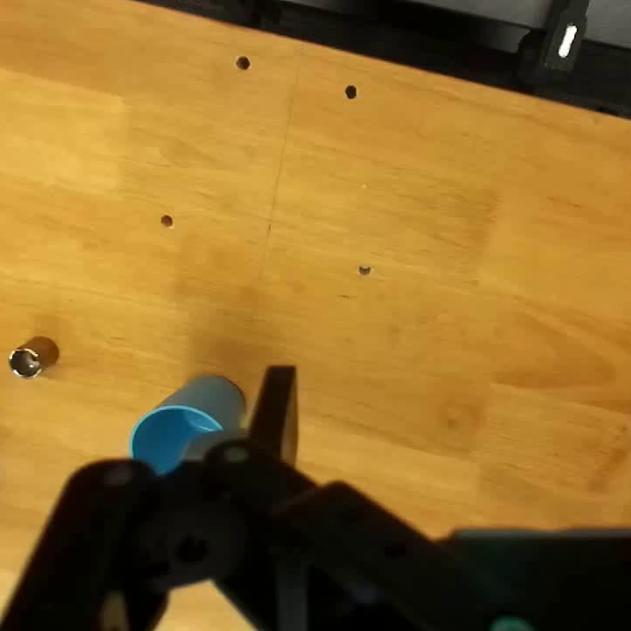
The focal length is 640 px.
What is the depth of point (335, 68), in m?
0.46
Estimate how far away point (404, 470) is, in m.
0.56
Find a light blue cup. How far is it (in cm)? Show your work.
Pixel: (167, 435)
Edges: (129, 452), (241, 392)
Size in the image = sqrt((241 - 129)^2 + (452 - 392)^2) = 127 px
Physical size ≈ 9.3 cm
Depth = focal length * physical size / size in the image = 640 * 9.3 / 127 = 46.9 cm
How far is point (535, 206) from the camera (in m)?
0.48
